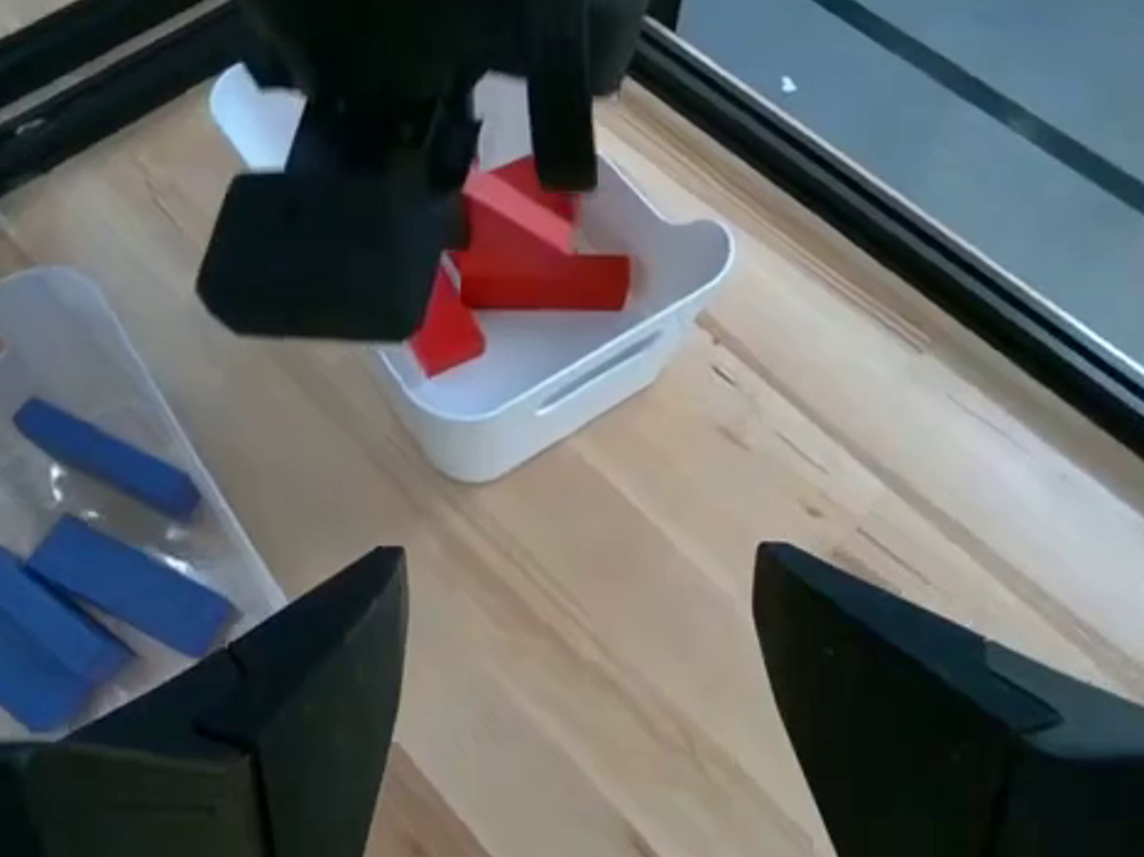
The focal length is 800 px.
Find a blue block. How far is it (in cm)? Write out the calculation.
Location: (67, 437)
Edges: (18, 414), (196, 503)
Apparent size = √((196 − 18)² + (503 − 414)²) = 199 px
Physical size ≈ 8.1 cm
Depth = focal length × physical size ÷ apparent size = 800 × 8.1 ÷ 199 = 32.6 cm
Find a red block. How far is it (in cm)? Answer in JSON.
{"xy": [447, 341], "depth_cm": 35.5}
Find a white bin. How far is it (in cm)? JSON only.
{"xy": [530, 402], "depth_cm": 27.8}
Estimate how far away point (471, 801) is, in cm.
29.0
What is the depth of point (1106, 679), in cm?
31.5
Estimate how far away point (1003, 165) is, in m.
1.610
